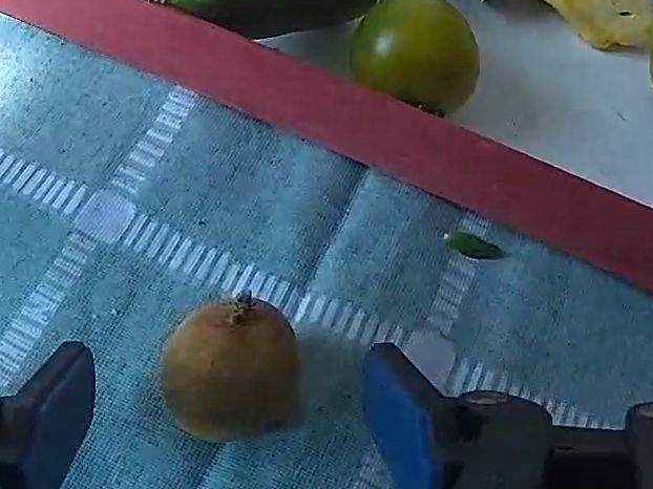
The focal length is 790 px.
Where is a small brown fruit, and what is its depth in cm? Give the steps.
Location: (231, 366)
Endpoints: (161, 381), (301, 357)
Span in pixels = sqrt((301 - 161)^2 + (381 - 357)^2) = 142 px
Actual span: about 2.9 cm
Distance from the camera = focal length * actual span / span in pixels = 790 * 2.9 / 142 = 16.1 cm
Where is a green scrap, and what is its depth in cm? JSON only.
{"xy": [475, 248], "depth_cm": 19.7}
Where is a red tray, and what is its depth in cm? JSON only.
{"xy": [135, 51], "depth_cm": 21.6}
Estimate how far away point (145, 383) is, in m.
0.175
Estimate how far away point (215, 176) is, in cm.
20.7
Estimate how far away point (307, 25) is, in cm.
20.8
